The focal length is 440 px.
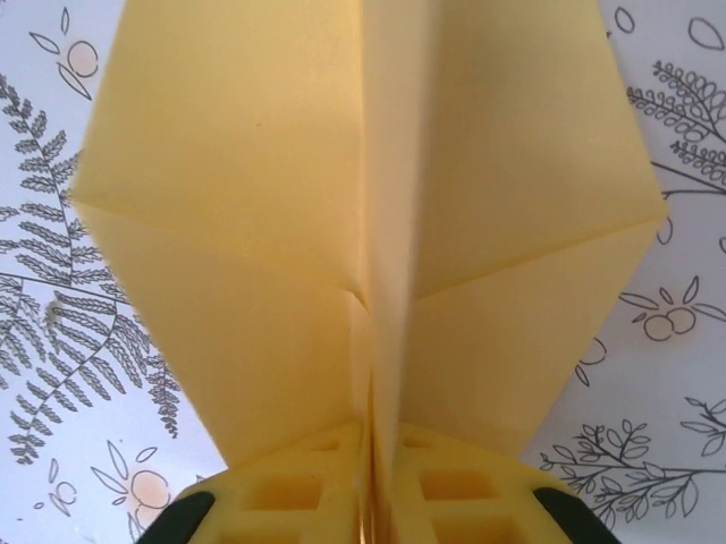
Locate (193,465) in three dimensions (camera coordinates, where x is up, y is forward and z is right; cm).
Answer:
(-4.6, 10.4, -4.1)

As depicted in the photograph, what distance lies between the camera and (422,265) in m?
0.086

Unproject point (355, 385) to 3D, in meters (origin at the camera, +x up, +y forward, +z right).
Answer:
(-0.023, 0.091, -0.002)

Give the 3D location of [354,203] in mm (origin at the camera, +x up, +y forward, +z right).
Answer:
(13, 88, -2)

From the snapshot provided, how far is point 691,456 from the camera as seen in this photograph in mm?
84

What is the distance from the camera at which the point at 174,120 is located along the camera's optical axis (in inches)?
3.57

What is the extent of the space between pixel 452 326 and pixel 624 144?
0.045 meters

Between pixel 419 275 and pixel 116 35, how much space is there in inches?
3.15

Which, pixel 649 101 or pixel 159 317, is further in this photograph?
pixel 159 317

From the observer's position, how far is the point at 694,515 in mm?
86

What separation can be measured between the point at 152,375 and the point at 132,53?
0.070 meters

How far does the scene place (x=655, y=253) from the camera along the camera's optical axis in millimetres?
80

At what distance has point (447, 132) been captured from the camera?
0.082 metres

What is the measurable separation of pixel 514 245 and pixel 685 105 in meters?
0.037

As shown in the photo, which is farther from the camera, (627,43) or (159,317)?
(159,317)

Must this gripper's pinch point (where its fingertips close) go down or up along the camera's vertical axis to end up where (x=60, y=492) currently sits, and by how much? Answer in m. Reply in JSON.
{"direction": "down", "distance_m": 0.021}

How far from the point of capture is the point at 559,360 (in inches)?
3.37

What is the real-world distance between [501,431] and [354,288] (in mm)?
41

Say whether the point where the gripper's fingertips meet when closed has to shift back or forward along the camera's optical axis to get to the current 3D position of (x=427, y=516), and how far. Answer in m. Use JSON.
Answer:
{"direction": "back", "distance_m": 0.037}

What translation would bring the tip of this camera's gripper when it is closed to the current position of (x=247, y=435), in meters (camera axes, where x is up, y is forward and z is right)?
(0.000, 0.003, -0.027)

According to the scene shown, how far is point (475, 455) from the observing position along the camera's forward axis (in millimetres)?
72

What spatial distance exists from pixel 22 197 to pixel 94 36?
0.132ft

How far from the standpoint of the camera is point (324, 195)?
0.289 ft

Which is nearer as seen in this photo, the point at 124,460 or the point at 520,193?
the point at 520,193

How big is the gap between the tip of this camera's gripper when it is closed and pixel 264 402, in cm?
2.4
